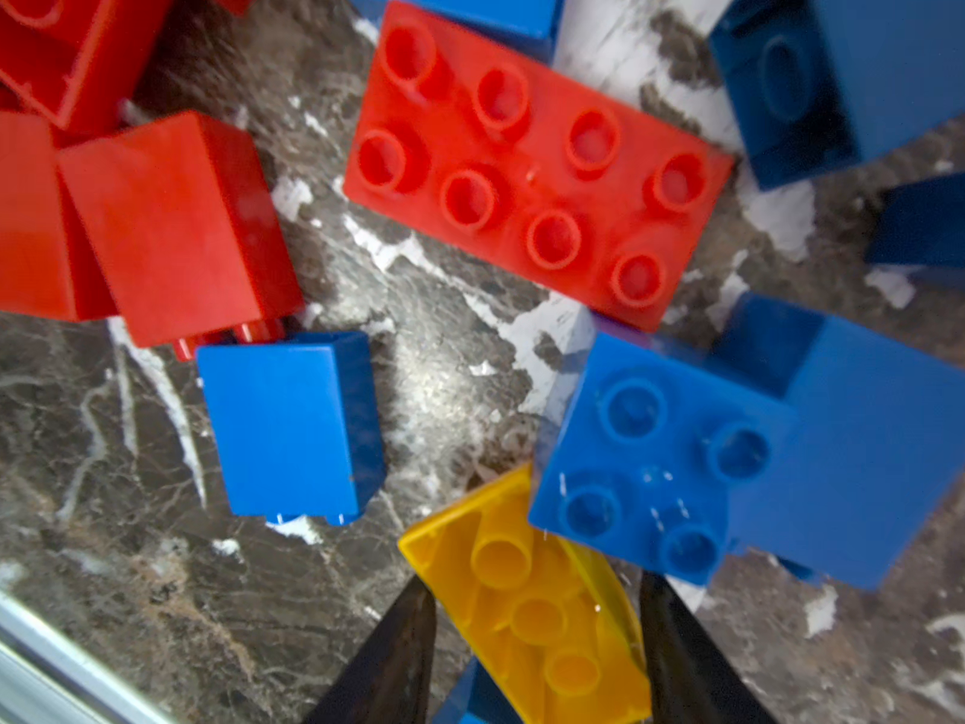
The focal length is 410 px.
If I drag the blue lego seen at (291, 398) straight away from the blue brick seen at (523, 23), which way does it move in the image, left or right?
left
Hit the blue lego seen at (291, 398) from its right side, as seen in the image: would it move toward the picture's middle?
no
